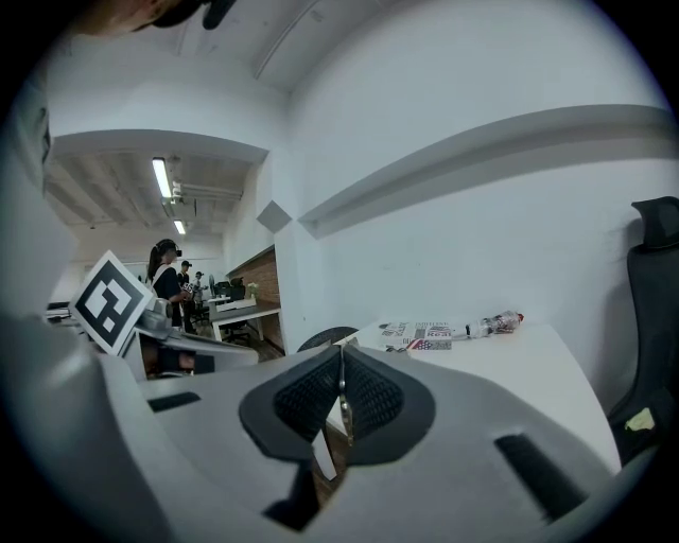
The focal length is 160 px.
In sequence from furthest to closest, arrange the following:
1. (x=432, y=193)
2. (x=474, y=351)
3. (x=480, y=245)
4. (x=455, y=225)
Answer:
(x=432, y=193), (x=455, y=225), (x=480, y=245), (x=474, y=351)

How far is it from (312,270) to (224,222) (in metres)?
5.42

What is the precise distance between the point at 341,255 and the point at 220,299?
3551 millimetres

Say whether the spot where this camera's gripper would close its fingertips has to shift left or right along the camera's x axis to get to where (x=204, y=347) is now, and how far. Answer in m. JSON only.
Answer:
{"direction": "left", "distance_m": 0.128}

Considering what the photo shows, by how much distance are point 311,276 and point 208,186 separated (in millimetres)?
3483

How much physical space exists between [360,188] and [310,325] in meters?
0.96

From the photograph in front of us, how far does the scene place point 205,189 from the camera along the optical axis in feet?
8.02

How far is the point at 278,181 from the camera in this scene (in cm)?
109.6

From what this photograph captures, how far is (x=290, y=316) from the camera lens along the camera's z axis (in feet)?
4.15

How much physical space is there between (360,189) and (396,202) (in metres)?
0.21

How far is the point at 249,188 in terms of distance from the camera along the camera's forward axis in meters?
2.44

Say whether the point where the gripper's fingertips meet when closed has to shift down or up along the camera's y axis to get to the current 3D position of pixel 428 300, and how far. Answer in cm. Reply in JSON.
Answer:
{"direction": "down", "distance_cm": 10.2}

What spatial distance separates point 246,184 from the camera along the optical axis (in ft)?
8.58

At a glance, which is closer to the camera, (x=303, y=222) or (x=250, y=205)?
(x=303, y=222)

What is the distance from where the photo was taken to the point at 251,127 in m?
1.04

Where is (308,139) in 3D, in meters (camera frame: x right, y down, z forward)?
(-0.245, -0.985, 1.027)

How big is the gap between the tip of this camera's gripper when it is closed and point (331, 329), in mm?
1073

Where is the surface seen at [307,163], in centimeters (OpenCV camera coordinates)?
(-24.1, -75.6, 103.8)

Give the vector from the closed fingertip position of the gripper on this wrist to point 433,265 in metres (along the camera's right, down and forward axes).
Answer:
(0.424, -0.060, 0.551)

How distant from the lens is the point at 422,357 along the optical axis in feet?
1.41

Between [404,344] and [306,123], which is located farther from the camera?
[306,123]

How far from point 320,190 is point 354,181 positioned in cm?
27.6

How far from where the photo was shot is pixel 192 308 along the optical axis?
358.5 centimetres

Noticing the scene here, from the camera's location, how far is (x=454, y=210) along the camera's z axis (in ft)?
1.88

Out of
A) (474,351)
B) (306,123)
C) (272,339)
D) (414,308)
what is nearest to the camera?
(474,351)

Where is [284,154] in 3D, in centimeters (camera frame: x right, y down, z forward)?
(-47.0, -96.3, 115.7)

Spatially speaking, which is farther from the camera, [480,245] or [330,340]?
[330,340]
